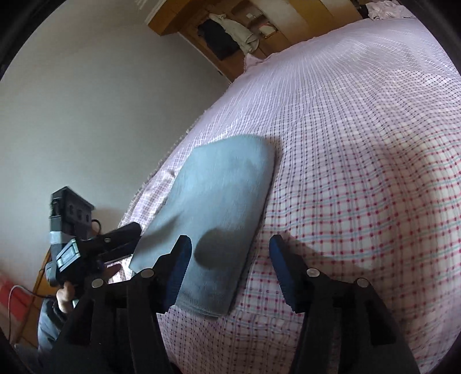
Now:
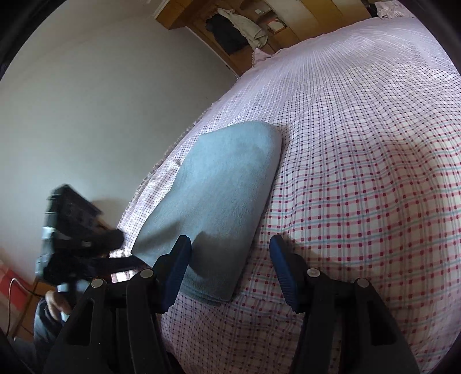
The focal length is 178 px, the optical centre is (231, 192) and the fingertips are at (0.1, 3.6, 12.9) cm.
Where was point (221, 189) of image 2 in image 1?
[215, 207]
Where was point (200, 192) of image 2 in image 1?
[195, 207]
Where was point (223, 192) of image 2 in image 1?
[217, 210]
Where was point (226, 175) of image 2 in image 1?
[219, 191]
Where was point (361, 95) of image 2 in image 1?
[354, 104]
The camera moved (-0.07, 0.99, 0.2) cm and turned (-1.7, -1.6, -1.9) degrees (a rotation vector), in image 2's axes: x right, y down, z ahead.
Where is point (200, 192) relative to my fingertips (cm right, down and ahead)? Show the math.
In image 1: (195, 207)
Lens distortion: small
Without the rotation = (195, 207) rotated by (1.7, 1.6, 1.9) degrees = (200, 201)
Disparity in y = 201 - 192 = 9 px, too small to triangulate
Depth by eye ≈ 18.0 cm
Right of the camera = (x - centre x) · depth / focal length = (200 - 231) · 18.0 / 178 = -3.1 cm
Down from the camera = (y - centre y) · depth / focal length = (192 - 192) · 18.0 / 178 = 0.0 cm
From the fingertips = (right, down, depth) - fingertips = (-3.1, 0.0, 18.0) - (0.1, 3.6, 12.9) = (-3.2, -3.6, 5.1) cm
Between the fingers? no
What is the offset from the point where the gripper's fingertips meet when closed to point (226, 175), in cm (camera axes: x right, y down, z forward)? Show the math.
In image 1: (219, 191)
Lens distortion: small
Without the rotation = (219, 191) rotated by (1.7, 1.6, 1.9) degrees = (224, 185)
Disparity in y = 185 - 175 = 10 px
Pixels from centre = 185 - 192 = -7 px
Depth = (focal length · move down - pixels from centre · move ahead) / disparity = (178 · 0.99 - (-7) · 0.2) / 10 = (176.22 - (-1.4)) / 10 = 177.62 / 10 = 17.8 cm
Right of the camera = (x - centre x) · depth / focal length = (226 - 231) · 17.8 / 178 = -0.5 cm
Down from the camera = (y - centre y) · depth / focal length = (175 - 192) · 17.8 / 178 = -1.7 cm
From the fingertips = (right, down, depth) - fingertips = (-0.5, -1.7, 17.8) - (0.1, 3.6, 12.9) = (-0.6, -5.3, 4.9) cm
Between the fingers? no
